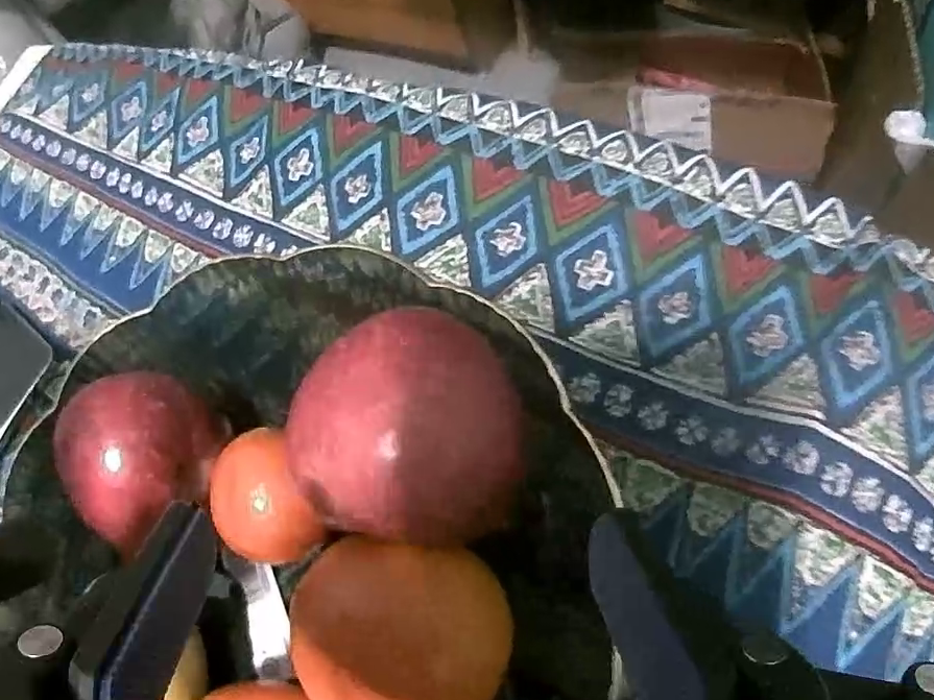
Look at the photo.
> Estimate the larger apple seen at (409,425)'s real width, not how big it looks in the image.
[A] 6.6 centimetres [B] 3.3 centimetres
A
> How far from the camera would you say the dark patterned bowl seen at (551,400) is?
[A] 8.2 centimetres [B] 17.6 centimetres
B
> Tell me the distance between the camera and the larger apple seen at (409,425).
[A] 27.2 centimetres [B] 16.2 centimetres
B
